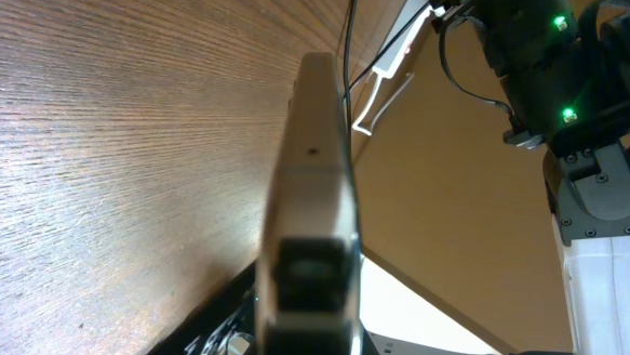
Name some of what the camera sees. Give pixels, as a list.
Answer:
- phone [311,152]

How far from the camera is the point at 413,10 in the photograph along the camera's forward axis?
1.519ft

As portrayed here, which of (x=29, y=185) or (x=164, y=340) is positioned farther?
(x=164, y=340)

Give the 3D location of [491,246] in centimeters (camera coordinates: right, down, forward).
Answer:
(43.2, 16.8, 84.6)

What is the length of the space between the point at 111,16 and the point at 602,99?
286mm

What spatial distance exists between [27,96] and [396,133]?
84.8 centimetres

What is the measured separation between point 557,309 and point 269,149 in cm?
85.7

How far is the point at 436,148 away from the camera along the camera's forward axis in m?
0.866

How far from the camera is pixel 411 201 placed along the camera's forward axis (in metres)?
0.906

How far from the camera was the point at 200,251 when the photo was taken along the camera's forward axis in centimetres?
30.1

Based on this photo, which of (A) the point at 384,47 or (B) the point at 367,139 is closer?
(A) the point at 384,47

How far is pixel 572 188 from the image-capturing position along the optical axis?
0.805 feet

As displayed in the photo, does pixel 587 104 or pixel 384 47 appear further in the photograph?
pixel 384 47

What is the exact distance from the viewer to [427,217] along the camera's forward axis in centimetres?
89.5

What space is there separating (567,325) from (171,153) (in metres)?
0.982

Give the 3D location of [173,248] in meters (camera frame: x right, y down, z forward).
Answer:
(-0.103, 0.051, 0.255)

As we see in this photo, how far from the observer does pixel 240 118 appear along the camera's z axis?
0.785 ft

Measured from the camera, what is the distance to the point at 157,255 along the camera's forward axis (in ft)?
0.786
